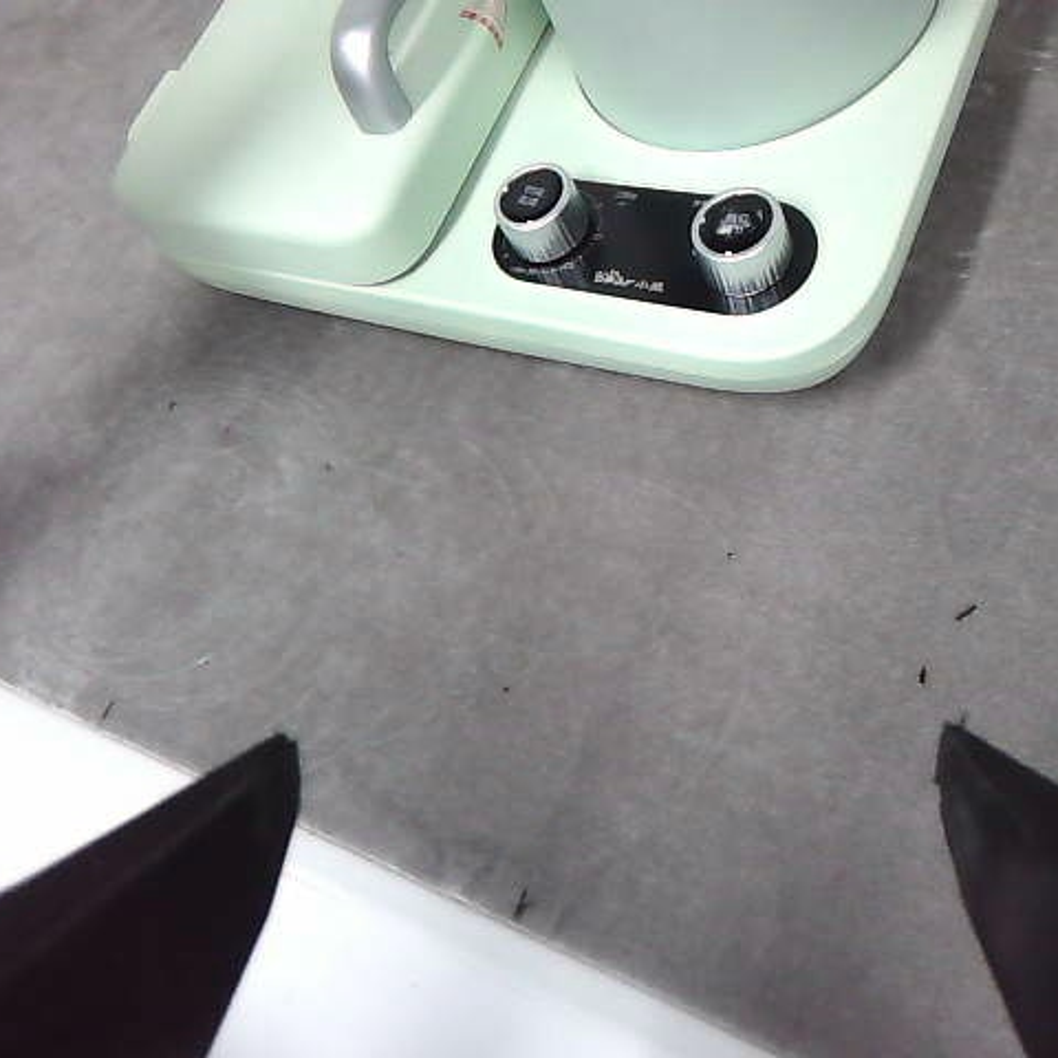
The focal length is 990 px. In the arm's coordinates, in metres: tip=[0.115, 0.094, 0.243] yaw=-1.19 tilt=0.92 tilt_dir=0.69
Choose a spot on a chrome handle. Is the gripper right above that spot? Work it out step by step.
Chrome handle: pixel (371, 89)
Going straight down, the gripper lands at: (882, 944)
Gap right in the picture ≈ -0.143 m
Gap up in the picture ≈ 0.297 m
Picture right, in the arm's axes = (cos(yaw), sin(yaw)) = (cos(-1.19), sin(-1.19)) = (0.372, -0.928)
Picture up, in the arm's axes = (-sin(yaw), cos(yaw)) = (0.928, 0.372)
Move = gap right × picture right + gap up × picture up = -0.143 × (0.372, -0.928) + 0.297 × (0.928, 0.372) = (0.222, 0.243) m
New position = tip + move = (0.115, 0.094) + (0.222, 0.243) = (0.337, 0.337) m
Length of the move = √(0.222² + 0.243²) = 0.329 m
Lined up (within 0.02 m)? 0.329 ≥ 0.02, so no
